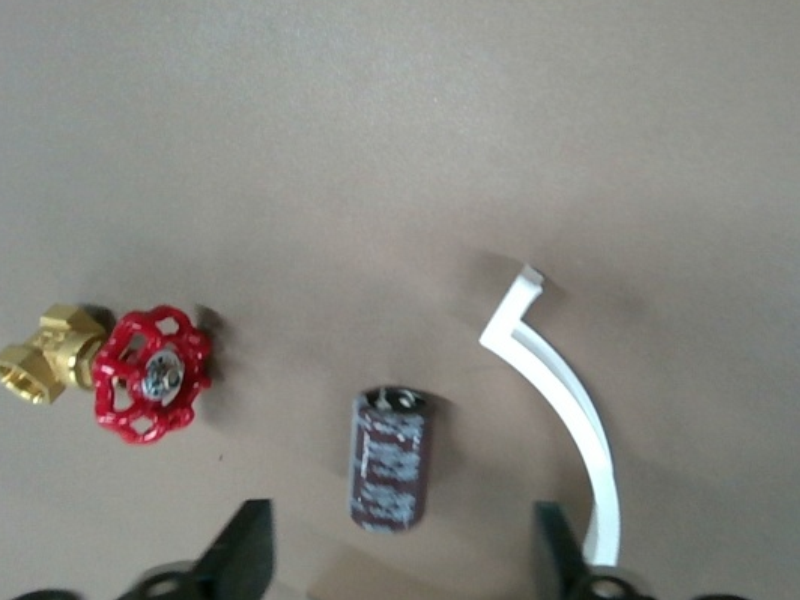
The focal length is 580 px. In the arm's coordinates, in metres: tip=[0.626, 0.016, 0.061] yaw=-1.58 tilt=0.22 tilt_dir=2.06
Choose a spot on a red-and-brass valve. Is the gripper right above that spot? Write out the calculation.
Red-and-brass valve: at (140, 375)
Where the gripper would land: (437, 465)
Error right in the image ~ -0.097 m
Error up in the image ~ 0.039 m
Image right, in the arm's axes = (cos(yaw), sin(yaw)) = (cos(-1.58), sin(-1.58)) = (-0.009, -1.000)
Image up, in the arm's axes = (-sin(yaw), cos(yaw)) = (1.000, -0.009)
Move = error right * image right + error up * image up = -0.097 * (-0.009, -1.000) + 0.039 * (1.000, -0.009) = (0.040, 0.097) m
New position = tip + move = (0.626, 0.016) + (0.040, 0.097) = (0.666, 0.113) m
Distance to move = sqrt(0.040**2 + 0.097**2) = 0.105 m
Lined up (within 0.02 m)? 0.105 >= 0.02, so no
